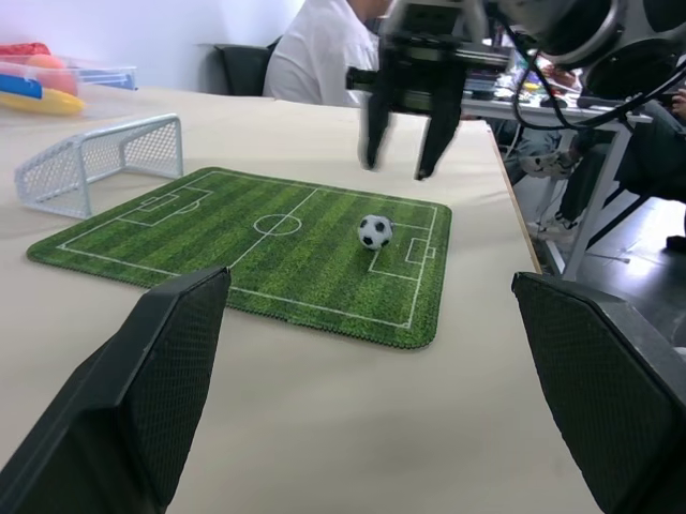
Input: Does the soccer ball surpass 0.045m in width?
Output: no
Input: what is distance of the soccer ball to the camera
Output: 0.260m
